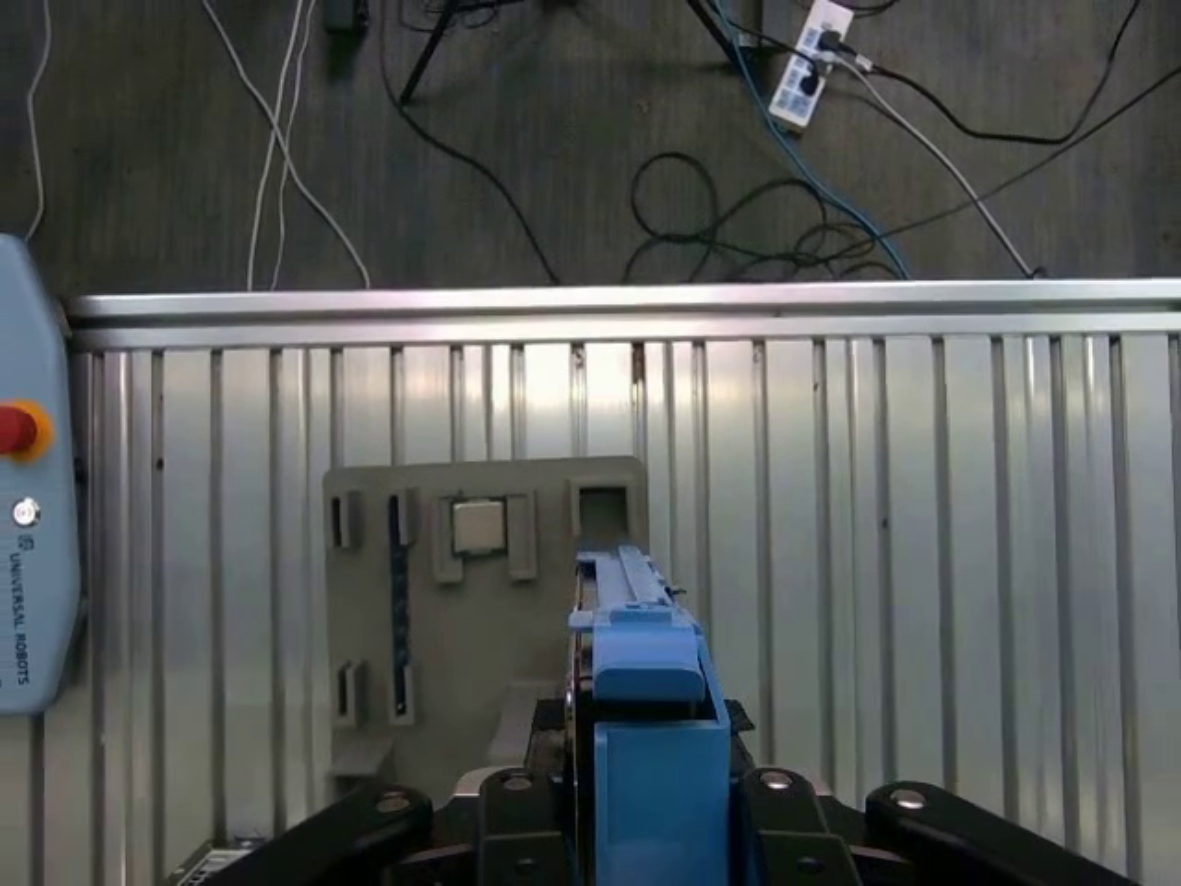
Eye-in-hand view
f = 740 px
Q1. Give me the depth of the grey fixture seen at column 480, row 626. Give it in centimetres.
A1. 46.9cm

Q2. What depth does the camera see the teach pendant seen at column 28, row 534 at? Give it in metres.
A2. 0.442m

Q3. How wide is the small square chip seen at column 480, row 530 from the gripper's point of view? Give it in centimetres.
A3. 3.2cm

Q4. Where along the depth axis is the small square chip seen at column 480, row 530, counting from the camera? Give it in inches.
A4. 18.2in

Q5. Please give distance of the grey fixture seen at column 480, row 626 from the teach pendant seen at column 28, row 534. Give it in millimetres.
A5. 281mm

